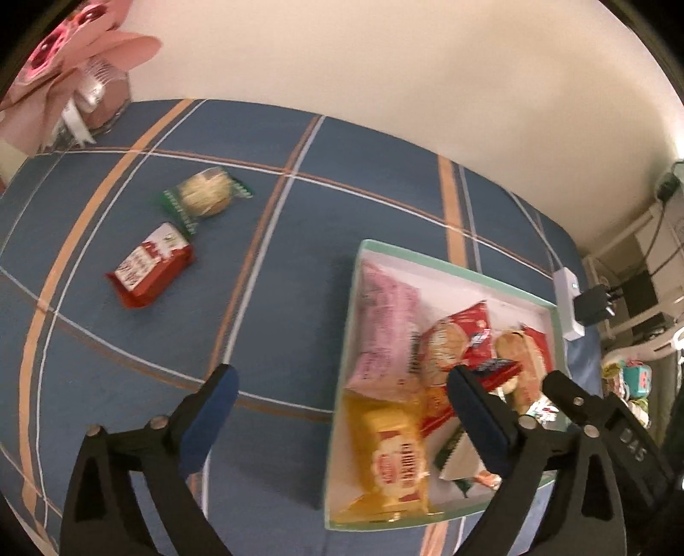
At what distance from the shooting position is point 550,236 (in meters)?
0.381

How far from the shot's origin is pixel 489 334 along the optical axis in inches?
6.43

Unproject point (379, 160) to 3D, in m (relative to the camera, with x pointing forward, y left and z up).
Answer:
(0.311, -0.052, 0.176)

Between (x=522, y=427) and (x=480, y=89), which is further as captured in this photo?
(x=480, y=89)

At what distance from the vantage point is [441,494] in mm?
172

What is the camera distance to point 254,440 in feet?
0.534

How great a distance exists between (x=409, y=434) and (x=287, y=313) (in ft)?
0.422

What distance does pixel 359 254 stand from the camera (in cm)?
20.8

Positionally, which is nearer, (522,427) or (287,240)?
(522,427)

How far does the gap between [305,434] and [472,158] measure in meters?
0.447

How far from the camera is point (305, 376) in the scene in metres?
0.192

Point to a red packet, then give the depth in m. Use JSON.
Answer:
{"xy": [150, 272], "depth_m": 0.166}

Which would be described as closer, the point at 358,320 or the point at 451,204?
the point at 358,320

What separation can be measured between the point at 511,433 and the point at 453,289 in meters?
0.210

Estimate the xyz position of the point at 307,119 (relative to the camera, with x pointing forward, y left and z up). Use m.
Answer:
(0.315, 0.047, 0.250)

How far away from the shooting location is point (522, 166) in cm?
33.6

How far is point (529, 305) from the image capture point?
26.8 cm

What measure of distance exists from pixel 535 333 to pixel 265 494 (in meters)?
0.341

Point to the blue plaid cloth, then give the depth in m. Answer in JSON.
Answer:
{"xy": [265, 342], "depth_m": 0.194}
